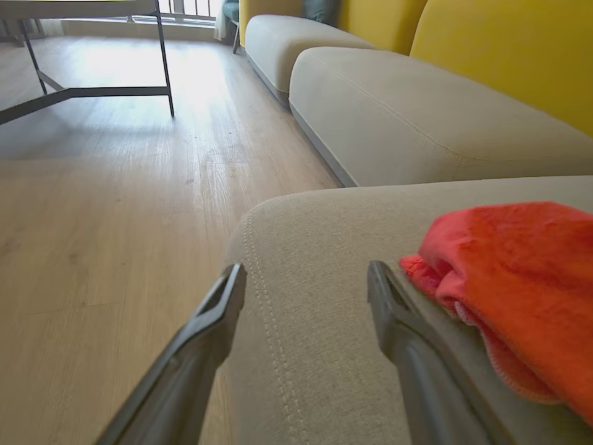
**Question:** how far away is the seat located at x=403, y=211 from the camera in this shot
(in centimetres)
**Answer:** 33.4

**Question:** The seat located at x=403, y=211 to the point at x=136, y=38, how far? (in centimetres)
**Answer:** 324.6

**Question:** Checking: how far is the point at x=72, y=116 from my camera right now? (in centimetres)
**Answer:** 134.2

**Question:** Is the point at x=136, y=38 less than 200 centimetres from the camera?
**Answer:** no

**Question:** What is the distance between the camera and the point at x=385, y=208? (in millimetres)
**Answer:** 338

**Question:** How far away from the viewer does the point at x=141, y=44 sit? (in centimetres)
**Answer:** 252.3

